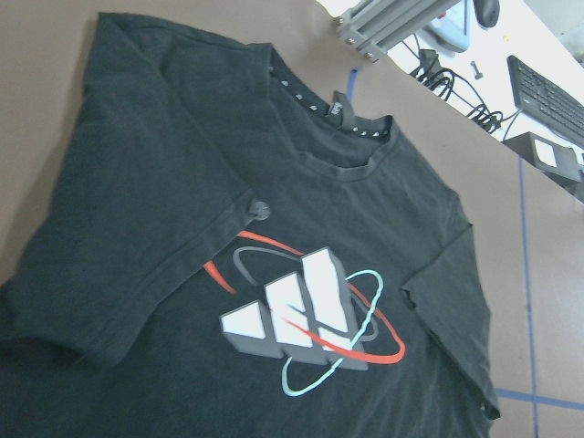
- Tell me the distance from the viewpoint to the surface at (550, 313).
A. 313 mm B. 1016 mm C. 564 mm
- C. 564 mm
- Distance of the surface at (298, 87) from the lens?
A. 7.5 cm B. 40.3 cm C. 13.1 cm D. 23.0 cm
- B. 40.3 cm
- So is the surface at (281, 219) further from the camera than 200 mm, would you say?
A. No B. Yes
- B. Yes
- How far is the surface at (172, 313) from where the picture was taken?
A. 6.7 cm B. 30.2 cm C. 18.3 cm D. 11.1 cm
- B. 30.2 cm
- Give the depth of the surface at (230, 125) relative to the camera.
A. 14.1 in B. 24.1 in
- A. 14.1 in
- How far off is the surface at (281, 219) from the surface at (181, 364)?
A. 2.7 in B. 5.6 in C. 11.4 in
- B. 5.6 in
